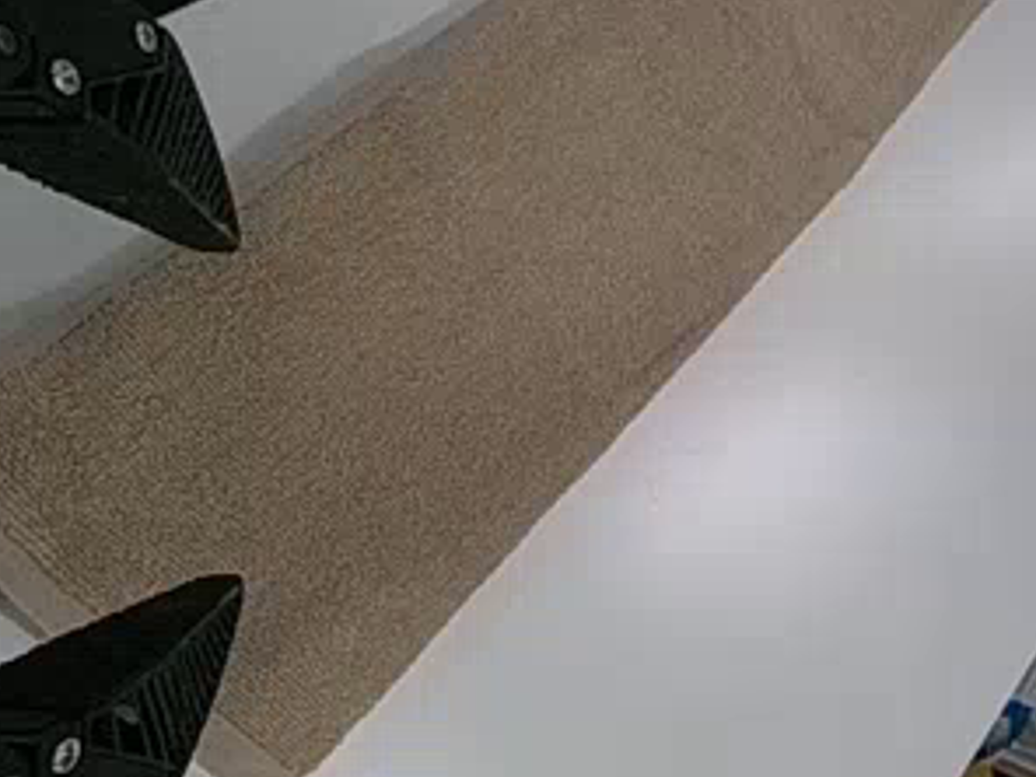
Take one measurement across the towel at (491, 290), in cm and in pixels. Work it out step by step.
True size ≈ 16.6 cm
Opposite edges: (312, 128), (632, 417)
Size in pixels = √((632 - 312)² + (417 - 128)²) = 431 px
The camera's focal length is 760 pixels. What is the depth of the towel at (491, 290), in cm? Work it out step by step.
Depth = focal length × true size / size in pixels = 760 × 16.6 / 431 = 29.3 cm
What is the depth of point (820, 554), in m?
0.42
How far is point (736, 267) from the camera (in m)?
0.35
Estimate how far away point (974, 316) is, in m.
0.48
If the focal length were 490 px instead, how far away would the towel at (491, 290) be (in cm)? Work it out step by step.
Depth = focal length × true size / size in pixels = 490 × 16.6 / 431 = 18.9 cm
